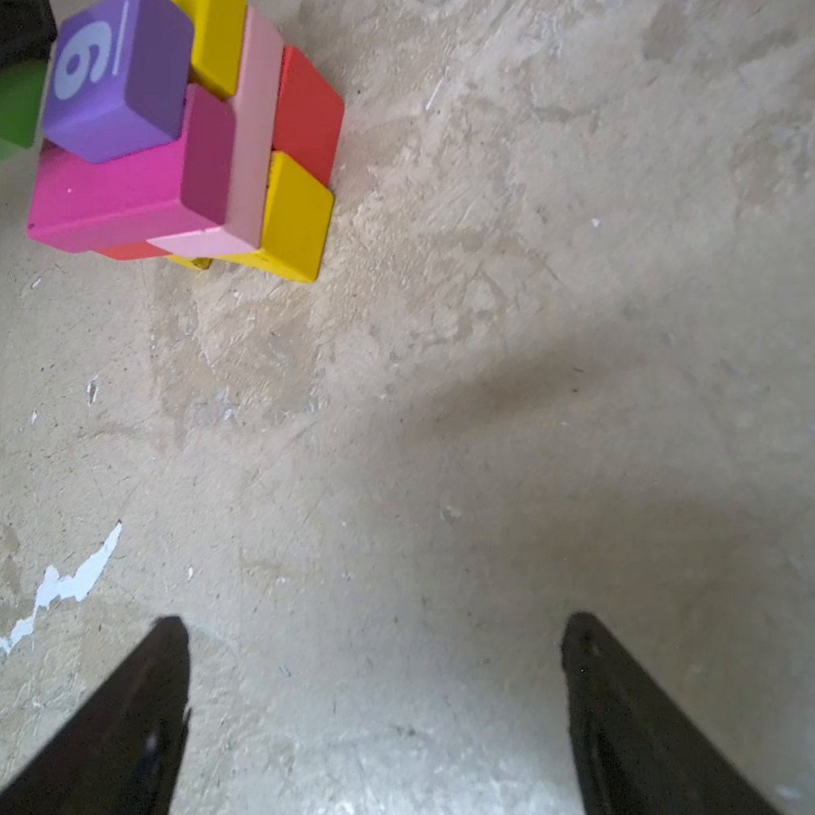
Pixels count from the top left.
gripper centering move for the purple cube: 5.0 cm to the left; 8.9 cm up
the magenta block near (142,196) in-plane gripper correction: 5.2 cm to the left; 5.9 cm up
end effector to the magenta block near (142,196) axial: 6.6 cm
forward reach from fingertips to the purple cube: 6.6 cm
